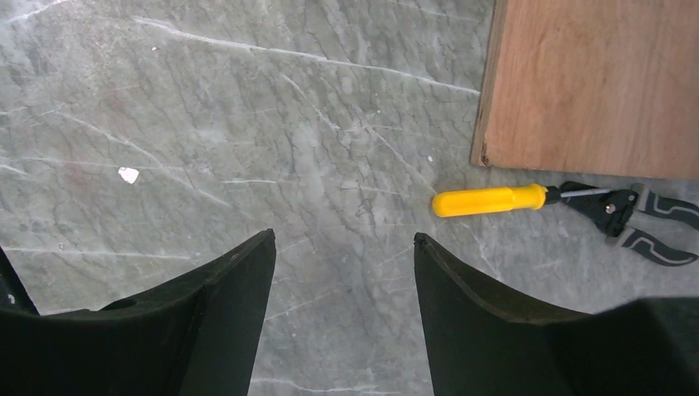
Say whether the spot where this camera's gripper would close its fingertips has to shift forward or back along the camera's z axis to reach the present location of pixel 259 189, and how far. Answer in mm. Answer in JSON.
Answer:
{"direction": "forward", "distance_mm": 68}

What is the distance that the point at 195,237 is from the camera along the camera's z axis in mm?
214

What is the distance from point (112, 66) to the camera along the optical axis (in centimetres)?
18.3

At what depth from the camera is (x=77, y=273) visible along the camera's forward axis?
202 millimetres

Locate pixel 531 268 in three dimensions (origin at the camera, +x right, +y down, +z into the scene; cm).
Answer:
(14.1, 5.8, 28.7)

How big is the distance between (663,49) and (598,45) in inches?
2.26

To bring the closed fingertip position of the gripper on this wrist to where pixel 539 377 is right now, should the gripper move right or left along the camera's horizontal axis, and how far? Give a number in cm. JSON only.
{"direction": "right", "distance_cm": 3.3}

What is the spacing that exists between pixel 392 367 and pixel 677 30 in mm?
322

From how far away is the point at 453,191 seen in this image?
24.0 cm

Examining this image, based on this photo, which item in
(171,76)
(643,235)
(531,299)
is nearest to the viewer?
(531,299)

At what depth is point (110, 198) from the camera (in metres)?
0.197

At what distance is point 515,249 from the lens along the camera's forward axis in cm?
27.8

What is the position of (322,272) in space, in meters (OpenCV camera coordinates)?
(-0.022, 0.051, 0.241)

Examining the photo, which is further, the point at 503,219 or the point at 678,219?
the point at 678,219

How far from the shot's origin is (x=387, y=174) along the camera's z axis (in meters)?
0.236

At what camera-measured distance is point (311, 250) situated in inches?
9.26

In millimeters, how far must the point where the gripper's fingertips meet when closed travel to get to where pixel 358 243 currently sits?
95

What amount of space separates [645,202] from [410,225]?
20.1cm

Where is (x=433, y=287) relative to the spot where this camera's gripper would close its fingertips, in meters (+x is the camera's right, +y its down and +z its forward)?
(0.029, 0.009, -0.041)

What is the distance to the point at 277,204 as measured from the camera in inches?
8.75

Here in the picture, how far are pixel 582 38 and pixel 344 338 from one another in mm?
262

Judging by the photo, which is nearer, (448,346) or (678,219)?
(448,346)

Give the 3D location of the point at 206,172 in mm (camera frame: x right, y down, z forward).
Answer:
(-87, -14, 207)

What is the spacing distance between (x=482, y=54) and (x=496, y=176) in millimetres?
85

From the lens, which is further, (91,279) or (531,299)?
(91,279)

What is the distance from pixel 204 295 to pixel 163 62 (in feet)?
0.512

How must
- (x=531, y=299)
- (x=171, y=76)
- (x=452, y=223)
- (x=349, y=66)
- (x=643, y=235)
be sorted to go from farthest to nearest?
1. (x=643, y=235)
2. (x=452, y=223)
3. (x=349, y=66)
4. (x=171, y=76)
5. (x=531, y=299)
